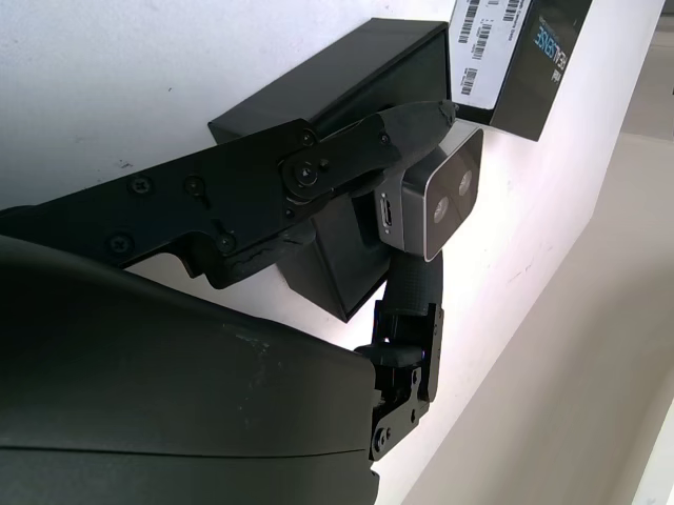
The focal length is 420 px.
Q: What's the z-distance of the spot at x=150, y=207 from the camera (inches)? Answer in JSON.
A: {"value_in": 3.0}
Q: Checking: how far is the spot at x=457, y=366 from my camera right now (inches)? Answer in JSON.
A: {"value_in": 22.0}
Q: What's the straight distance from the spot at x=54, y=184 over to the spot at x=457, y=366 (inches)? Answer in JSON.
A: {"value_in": 20.8}
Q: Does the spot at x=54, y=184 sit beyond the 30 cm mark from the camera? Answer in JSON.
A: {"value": false}
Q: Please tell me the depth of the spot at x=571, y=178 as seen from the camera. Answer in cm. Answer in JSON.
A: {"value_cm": 68.3}
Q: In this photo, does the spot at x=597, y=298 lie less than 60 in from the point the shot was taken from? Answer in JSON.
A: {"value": true}
